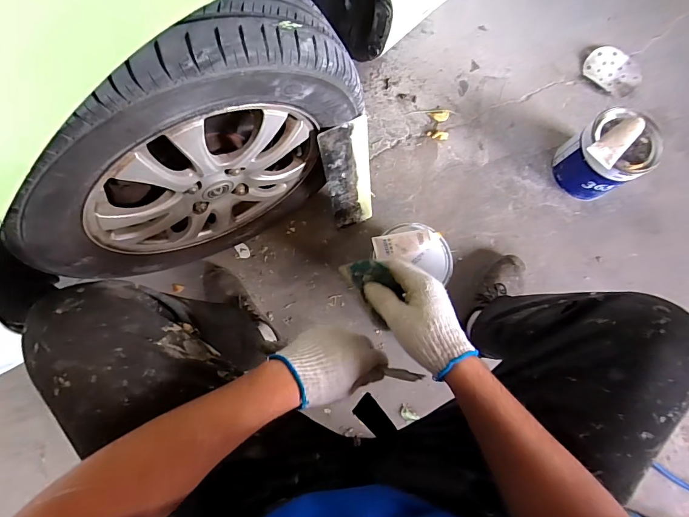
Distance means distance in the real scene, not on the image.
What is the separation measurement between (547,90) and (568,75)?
0.09m

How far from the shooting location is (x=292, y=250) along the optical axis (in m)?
0.87

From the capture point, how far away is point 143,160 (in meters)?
0.47

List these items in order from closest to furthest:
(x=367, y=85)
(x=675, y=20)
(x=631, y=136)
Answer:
(x=631, y=136) → (x=367, y=85) → (x=675, y=20)

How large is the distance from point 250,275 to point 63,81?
599 mm

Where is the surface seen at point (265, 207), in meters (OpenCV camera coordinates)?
(-0.161, -0.104, 0.794)

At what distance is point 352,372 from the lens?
42.4cm

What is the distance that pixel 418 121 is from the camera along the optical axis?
3.112 feet

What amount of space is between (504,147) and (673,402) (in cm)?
71.8

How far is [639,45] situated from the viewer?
1.06m

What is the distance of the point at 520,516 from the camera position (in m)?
0.36

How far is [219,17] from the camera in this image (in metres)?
0.39

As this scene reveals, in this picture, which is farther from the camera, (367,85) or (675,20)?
(675,20)

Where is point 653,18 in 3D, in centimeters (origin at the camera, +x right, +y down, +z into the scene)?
(85.4, -66.3, 107.3)

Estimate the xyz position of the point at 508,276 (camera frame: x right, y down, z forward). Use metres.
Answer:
(0.350, 0.038, 0.828)

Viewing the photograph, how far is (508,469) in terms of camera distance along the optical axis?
14.32 inches

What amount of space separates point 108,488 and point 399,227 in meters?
0.59

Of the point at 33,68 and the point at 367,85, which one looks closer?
the point at 33,68

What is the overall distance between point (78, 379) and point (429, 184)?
2.527 feet

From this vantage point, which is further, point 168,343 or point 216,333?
point 216,333

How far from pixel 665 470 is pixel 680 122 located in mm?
843

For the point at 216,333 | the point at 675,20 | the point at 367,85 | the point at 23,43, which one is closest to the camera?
the point at 23,43

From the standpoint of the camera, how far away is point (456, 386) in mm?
379
